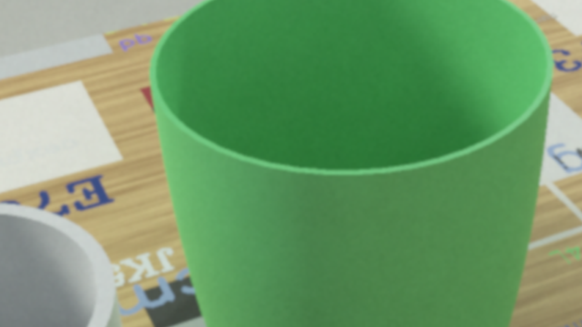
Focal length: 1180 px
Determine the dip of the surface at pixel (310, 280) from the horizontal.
87 deg.

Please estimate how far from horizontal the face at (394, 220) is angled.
89 deg.

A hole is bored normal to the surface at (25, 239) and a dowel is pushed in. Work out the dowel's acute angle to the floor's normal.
89 deg.

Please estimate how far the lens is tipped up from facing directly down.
54 deg.

